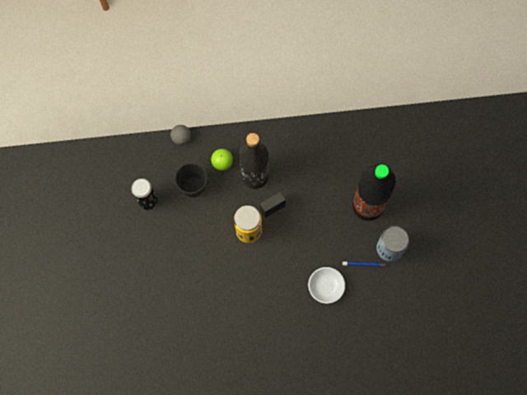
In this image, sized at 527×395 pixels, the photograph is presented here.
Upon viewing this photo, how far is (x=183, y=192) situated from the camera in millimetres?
2283

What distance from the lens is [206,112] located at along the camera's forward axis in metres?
3.333

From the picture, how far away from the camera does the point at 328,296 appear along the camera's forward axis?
2.272m

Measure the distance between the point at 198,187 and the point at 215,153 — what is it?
0.353 ft

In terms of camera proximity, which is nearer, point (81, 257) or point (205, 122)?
point (81, 257)

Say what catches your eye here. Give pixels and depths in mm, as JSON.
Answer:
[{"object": "bottle", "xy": [254, 163], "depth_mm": 2172}]

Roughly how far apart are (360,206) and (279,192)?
22.1cm

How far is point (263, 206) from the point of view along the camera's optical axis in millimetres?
2280

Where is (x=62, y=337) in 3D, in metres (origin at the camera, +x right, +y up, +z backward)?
(-0.534, -0.374, -2.254)

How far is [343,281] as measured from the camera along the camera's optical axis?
7.427 ft

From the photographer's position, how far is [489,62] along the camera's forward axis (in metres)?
3.380

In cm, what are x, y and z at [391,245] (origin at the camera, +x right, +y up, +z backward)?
(33.4, -12.5, -220.3)

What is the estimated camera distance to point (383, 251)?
2239 millimetres

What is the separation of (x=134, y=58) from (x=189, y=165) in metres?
1.232

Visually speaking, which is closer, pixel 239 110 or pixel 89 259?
pixel 89 259

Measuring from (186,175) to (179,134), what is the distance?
0.116 metres

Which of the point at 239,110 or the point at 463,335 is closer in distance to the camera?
the point at 463,335

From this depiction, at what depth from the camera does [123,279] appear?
2.297 metres
